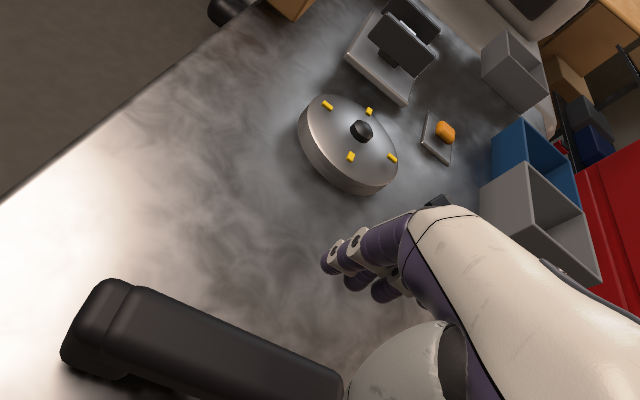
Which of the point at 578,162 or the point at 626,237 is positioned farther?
the point at 578,162

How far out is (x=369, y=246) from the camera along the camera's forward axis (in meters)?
0.168

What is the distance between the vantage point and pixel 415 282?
0.119 m

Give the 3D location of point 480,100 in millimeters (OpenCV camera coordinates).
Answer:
(448, -278, 1134)

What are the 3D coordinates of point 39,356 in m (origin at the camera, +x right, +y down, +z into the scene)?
(-0.212, 0.118, 0.307)

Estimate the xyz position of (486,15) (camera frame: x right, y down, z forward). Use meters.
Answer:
(0.839, -0.929, 2.046)

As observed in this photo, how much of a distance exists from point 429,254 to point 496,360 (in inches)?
1.65

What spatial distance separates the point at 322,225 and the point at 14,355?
0.344 m

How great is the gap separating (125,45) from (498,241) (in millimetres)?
1857

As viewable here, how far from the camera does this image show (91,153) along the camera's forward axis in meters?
0.412

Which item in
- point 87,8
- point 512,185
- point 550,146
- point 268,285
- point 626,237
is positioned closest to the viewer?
point 268,285

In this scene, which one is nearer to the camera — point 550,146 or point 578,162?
point 550,146

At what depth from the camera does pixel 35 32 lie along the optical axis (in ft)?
4.720

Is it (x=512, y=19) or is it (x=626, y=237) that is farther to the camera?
(x=512, y=19)

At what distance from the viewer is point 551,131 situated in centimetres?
178.9

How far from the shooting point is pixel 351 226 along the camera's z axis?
575mm

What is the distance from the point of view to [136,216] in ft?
1.330

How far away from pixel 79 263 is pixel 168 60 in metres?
1.587

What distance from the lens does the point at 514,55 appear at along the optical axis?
135.8 centimetres

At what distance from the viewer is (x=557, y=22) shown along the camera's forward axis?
2162 millimetres

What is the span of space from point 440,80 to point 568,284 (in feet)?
3.394

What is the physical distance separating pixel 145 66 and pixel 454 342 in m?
1.813

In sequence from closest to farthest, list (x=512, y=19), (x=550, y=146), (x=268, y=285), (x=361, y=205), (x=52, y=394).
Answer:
1. (x=52, y=394)
2. (x=268, y=285)
3. (x=361, y=205)
4. (x=550, y=146)
5. (x=512, y=19)
